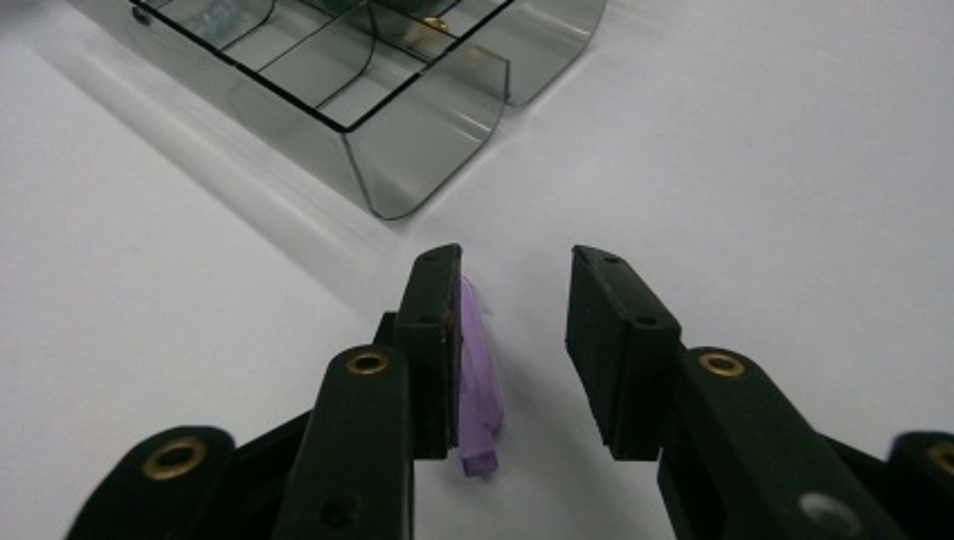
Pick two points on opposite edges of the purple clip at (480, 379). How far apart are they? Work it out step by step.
True size ≈ 3.8 cm
Edge pixels: (480, 318), (480, 475)
Apparent size = 475 - 318 = 157 px
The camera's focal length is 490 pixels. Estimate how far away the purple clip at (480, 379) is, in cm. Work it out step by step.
Depth = focal length · true size / apparent size = 490 · 3.8 / 157 = 11.9 cm
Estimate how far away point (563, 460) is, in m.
0.114
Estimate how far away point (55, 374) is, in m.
0.132
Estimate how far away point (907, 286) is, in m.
0.131
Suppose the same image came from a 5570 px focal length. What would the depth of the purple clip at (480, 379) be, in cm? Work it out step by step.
Depth = focal length · true size / apparent size = 5570 · 3.8 / 157 = 134.8 cm
